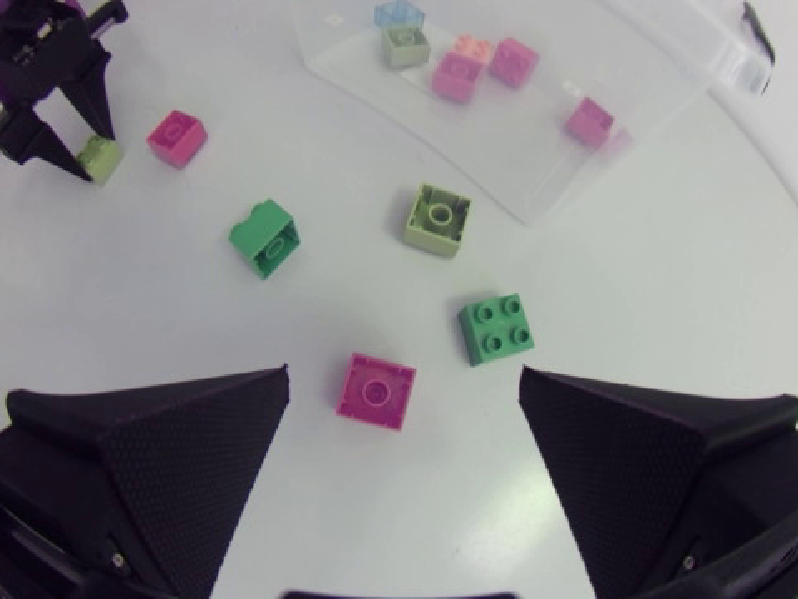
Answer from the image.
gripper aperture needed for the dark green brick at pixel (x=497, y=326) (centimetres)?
About 3.4 centimetres across.
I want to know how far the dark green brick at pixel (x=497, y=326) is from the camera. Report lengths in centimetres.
That's 19.3 centimetres.
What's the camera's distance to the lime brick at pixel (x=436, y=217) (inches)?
8.4 inches, roughly.
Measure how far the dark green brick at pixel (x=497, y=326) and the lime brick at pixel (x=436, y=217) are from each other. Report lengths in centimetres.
~7.1 centimetres
